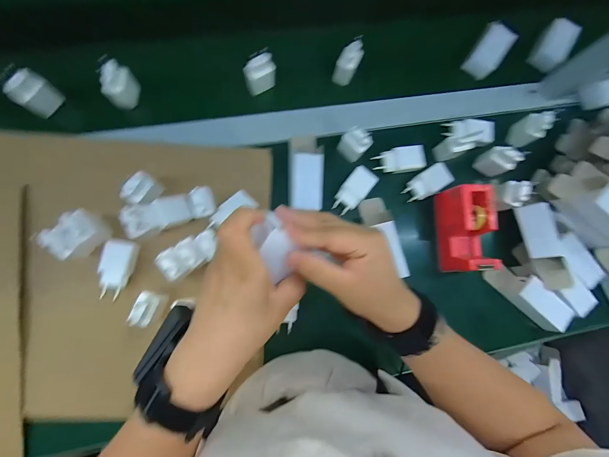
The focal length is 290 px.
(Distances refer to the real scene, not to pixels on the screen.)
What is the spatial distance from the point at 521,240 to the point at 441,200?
14.4 cm

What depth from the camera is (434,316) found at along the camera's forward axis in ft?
0.837

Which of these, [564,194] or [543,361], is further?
[543,361]

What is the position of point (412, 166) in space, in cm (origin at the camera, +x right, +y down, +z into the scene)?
(17.8, -10.2, 48.0)

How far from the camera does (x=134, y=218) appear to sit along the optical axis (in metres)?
0.385

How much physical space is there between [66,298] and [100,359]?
0.389 ft

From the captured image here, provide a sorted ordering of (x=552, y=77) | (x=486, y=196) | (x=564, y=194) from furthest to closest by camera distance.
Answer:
(x=552, y=77), (x=564, y=194), (x=486, y=196)

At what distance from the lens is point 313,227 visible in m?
0.231

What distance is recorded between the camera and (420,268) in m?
0.509

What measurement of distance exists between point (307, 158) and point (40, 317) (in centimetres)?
45.3

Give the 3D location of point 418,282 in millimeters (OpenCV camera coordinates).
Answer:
(198, 95, 509)

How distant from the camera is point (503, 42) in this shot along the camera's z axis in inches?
20.99

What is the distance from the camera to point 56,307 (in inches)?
17.24

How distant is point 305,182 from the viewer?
0.453 meters

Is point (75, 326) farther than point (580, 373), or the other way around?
point (580, 373)

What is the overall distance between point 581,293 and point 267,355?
0.506m

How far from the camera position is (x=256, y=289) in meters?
0.216

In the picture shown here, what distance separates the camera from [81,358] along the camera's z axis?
463 millimetres

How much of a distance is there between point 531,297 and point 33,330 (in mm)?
746

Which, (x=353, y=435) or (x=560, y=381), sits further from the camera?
(x=560, y=381)

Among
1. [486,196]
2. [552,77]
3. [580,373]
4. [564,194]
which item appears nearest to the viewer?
[486,196]

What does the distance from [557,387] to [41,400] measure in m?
1.083

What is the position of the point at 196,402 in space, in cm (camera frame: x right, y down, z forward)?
(-7.4, 11.9, 20.1)
